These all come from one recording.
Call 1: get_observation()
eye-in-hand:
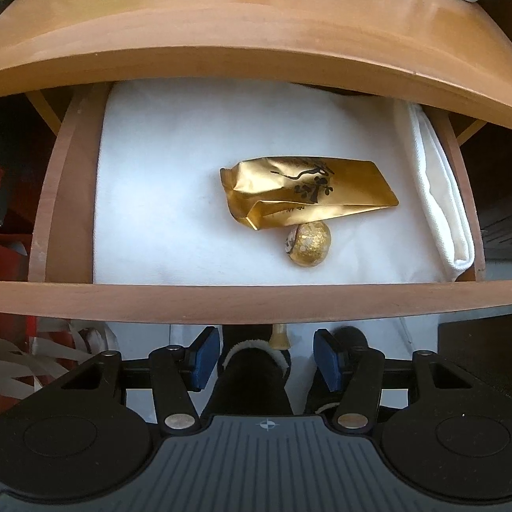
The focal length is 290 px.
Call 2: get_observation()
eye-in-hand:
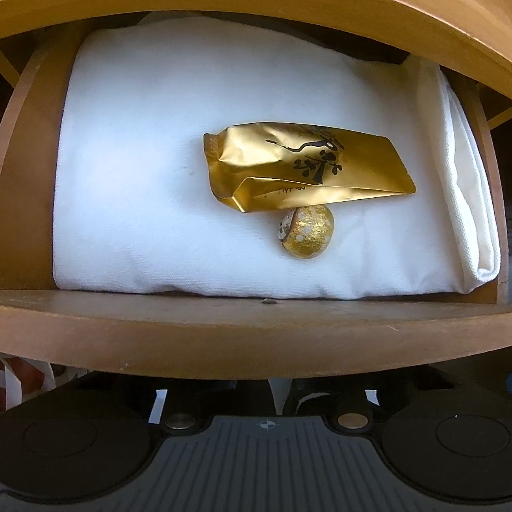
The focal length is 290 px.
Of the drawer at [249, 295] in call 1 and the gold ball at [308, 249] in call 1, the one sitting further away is the gold ball.
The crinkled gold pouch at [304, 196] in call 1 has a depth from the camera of 8.1 inches.
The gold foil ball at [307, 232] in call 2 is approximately 1.4 inches in width.
